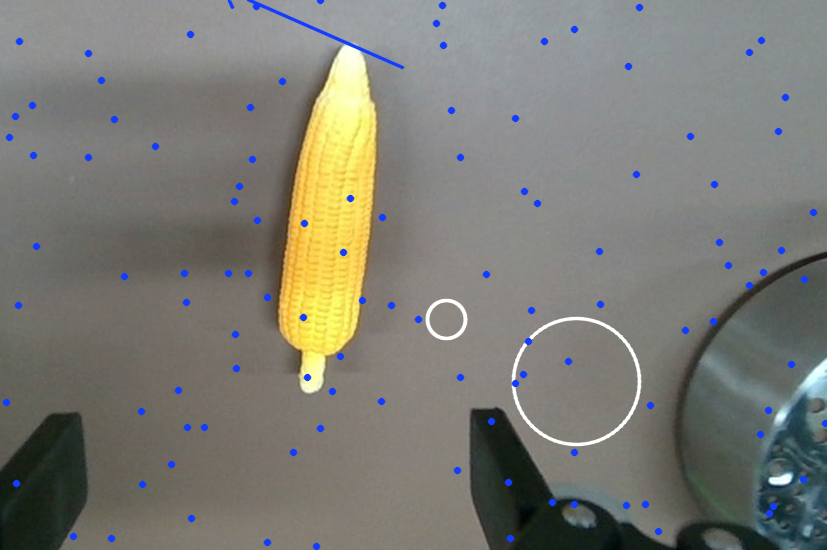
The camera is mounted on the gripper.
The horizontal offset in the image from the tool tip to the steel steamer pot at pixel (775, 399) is 10 inches to the right.
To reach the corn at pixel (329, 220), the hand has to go right.
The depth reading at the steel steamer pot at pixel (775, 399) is 14 inches.
